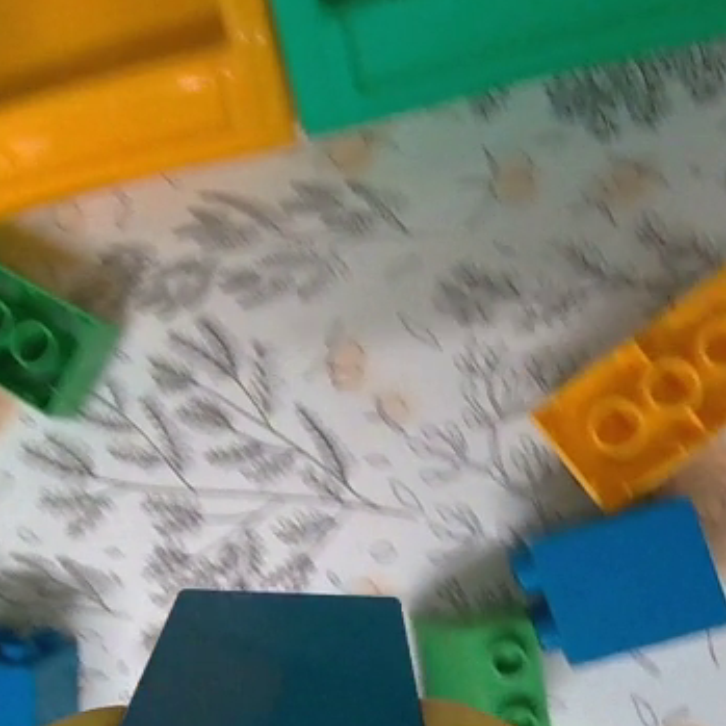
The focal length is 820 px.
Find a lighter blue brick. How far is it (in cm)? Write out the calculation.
Position in the image: (625, 581)
Edges: (532, 612), (711, 556)
Apparent size = √((711 - 532)² + (612 - 556)²) = 188 px
Actual size ≈ 4.4 cm
Depth = focal length · actual size / apparent size = 820 · 4.4 / 188 = 19.2 cm
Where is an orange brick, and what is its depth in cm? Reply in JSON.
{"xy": [668, 381], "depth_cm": 20.2}
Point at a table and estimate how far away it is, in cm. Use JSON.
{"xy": [273, 406], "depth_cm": 24.2}
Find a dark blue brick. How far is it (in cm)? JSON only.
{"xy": [271, 697], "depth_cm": 8.2}
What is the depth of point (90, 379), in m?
0.246
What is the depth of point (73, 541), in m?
0.255
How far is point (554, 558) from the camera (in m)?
0.195
